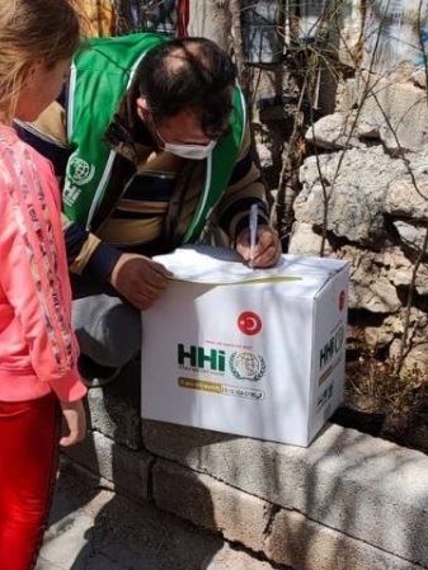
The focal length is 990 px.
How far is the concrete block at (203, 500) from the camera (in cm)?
310.9
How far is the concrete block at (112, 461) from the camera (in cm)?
334.2
